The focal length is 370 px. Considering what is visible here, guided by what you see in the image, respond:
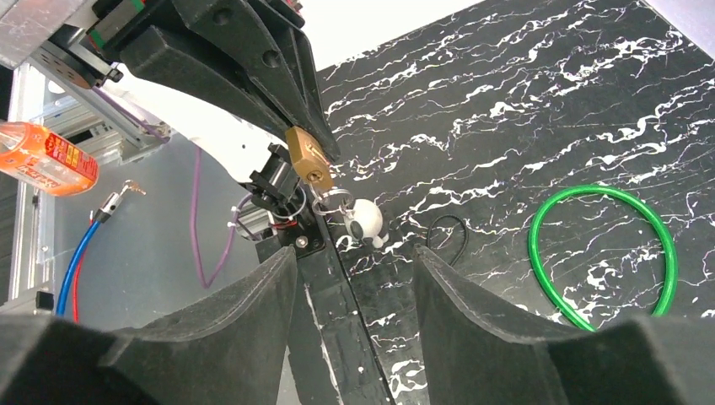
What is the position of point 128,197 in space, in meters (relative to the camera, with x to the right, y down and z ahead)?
(-0.448, -0.016, 0.708)

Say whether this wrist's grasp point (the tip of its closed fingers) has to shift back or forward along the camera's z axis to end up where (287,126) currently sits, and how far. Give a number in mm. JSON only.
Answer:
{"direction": "forward", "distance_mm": 54}

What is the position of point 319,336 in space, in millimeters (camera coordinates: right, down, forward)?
(-57, 190, 535)

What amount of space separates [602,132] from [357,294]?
0.47m

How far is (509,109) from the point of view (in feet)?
2.09

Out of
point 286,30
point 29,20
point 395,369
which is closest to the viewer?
point 29,20

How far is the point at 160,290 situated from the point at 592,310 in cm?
65.8

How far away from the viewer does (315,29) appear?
0.80 metres

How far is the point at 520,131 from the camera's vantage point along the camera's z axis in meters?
0.61

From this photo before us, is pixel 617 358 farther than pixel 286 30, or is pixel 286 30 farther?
pixel 286 30

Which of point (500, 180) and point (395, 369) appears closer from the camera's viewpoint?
point (395, 369)

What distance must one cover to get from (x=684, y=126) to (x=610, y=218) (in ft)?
0.67

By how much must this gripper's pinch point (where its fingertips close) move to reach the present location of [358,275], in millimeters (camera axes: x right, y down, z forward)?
(3, 87, 412)

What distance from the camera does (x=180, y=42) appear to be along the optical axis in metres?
0.15

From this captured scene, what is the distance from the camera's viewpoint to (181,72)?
0.15 metres

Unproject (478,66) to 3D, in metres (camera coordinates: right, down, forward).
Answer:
(0.227, -0.264, 0.686)

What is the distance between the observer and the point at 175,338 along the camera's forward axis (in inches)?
2.03

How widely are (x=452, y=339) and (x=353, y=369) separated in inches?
18.38

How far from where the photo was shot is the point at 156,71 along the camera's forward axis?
148 millimetres

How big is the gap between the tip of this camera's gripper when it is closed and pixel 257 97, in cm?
9.8

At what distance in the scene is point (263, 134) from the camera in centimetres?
49.3

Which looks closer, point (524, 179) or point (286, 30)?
point (286, 30)

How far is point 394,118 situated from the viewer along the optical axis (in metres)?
0.67

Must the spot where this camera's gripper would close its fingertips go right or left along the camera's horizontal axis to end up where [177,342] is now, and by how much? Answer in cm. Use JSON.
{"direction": "left", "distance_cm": 2.4}

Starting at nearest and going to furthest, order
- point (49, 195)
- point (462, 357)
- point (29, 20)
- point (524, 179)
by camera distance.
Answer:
point (462, 357) < point (29, 20) < point (524, 179) < point (49, 195)

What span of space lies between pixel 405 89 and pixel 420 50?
10.2 centimetres

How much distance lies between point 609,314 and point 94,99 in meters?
0.87
